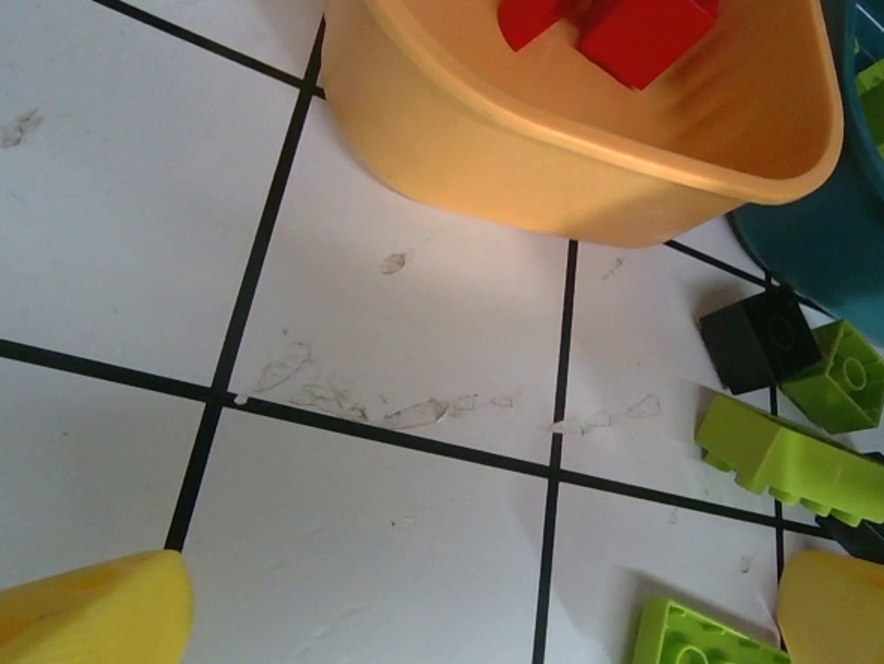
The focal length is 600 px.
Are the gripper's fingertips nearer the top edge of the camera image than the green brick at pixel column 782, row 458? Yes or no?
No
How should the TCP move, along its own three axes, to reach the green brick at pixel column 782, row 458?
Right: 9.5 cm, down: 3.6 cm, forward: 8.4 cm
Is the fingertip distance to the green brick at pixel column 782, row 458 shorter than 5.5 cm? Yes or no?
No
